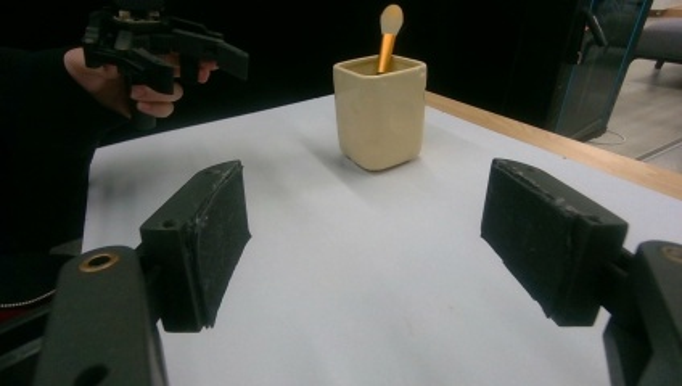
Give me the width of the cup, please. Measure in inches. No need to be exact. Answer in a sentence.
Answer: I'd say 4in.
In the actual world, the brush at (x=390, y=28) is how far from the cup at (x=380, y=103) (inches)? No need to be exact. Answer in a sentence.
Answer: It comes to 4in.
Give the depth of the brush relative to the camera. Measure in inches. No need to be exact. Answer in a sentence.
Answer: It's roughly 15in from the lens.
